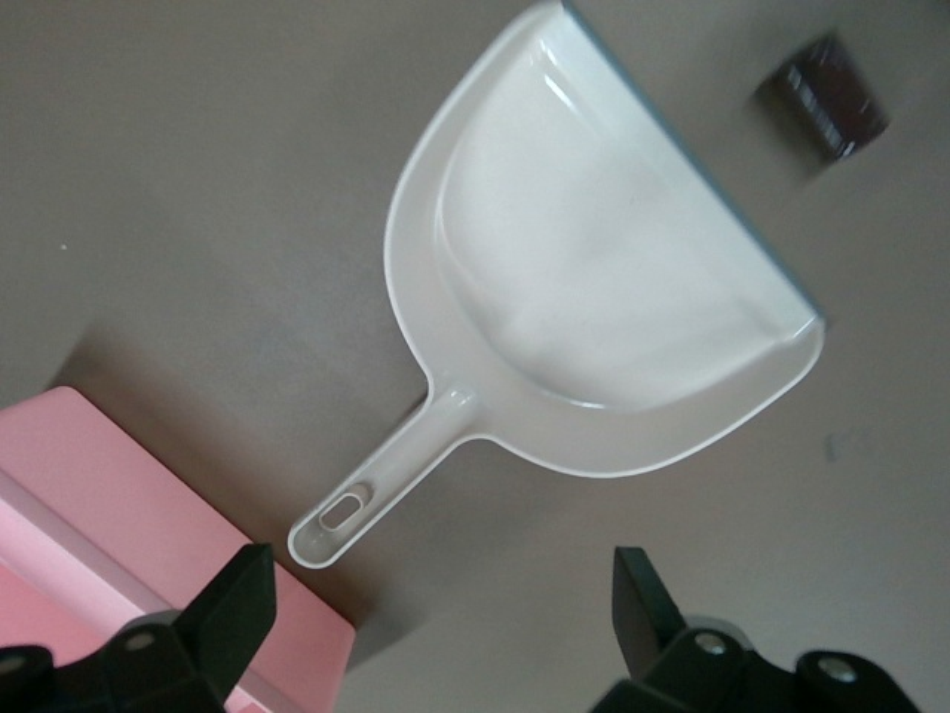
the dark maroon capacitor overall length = 5.5 cm.
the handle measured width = 3.0 cm.
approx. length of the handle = 13.5 cm.
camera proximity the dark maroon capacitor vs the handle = The dark maroon capacitor.
